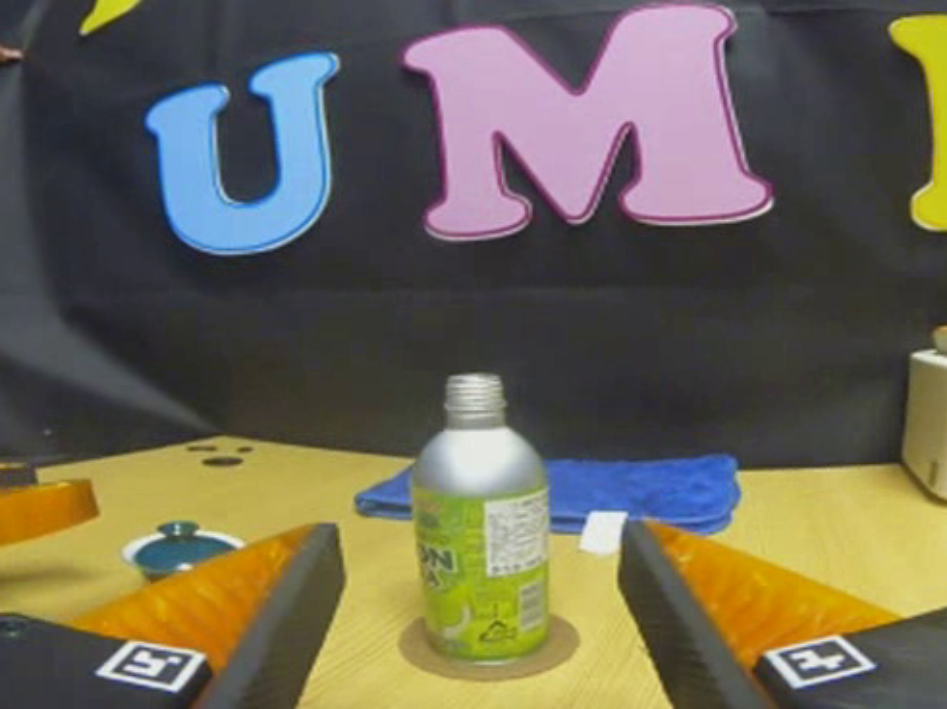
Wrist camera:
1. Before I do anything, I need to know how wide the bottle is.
6.2 cm
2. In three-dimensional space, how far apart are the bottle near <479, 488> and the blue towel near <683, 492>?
31.7 cm
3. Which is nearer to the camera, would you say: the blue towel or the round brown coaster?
the round brown coaster
